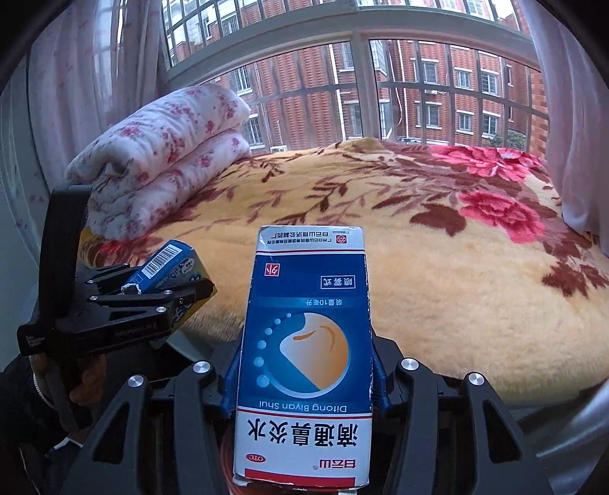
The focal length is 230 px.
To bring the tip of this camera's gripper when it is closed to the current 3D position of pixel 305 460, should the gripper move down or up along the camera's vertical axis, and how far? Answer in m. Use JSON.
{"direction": "down", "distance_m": 0.034}

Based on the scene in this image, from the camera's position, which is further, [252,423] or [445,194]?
[445,194]

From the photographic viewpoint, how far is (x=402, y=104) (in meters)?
0.631

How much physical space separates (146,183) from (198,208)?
0.155 metres

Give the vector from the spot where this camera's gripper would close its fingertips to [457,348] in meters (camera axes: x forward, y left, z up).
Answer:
(0.032, -0.128, -0.035)

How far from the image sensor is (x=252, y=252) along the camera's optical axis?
31.6 centimetres

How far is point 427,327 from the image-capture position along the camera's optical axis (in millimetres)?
183

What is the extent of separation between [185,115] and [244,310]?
0.593 m

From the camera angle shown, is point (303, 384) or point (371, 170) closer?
point (303, 384)

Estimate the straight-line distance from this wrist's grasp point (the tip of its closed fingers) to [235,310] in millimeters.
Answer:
140

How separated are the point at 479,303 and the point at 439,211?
22.5cm

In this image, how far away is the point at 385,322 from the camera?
0.640ft

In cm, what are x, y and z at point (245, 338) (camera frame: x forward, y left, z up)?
(9.2, 2.6, -3.1)

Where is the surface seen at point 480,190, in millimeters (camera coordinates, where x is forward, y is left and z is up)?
(394, -383, 164)

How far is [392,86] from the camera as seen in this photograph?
60.0 centimetres

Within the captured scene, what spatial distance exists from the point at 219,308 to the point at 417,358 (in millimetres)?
212

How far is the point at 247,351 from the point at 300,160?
65.4cm

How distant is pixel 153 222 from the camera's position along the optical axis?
45.1 cm

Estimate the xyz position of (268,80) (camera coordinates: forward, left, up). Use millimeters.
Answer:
(726, 158, 749)

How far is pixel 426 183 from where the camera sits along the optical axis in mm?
437

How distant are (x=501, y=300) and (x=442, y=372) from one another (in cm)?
10.8

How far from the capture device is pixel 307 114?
2.586ft

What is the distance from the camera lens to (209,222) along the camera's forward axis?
17.11 inches

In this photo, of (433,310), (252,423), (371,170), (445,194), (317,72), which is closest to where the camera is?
(252,423)

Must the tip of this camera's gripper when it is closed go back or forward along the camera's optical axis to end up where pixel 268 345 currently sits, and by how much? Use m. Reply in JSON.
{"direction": "back", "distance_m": 0.040}

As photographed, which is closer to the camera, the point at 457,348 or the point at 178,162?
the point at 457,348

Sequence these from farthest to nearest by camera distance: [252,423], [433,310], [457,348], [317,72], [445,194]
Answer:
[317,72]
[445,194]
[433,310]
[457,348]
[252,423]
